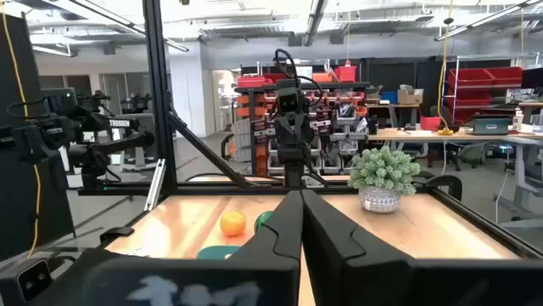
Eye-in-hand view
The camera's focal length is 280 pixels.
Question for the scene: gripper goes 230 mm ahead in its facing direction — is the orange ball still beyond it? yes
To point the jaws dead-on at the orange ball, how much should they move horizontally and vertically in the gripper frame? Jog 89 mm to the left and 252 mm down.
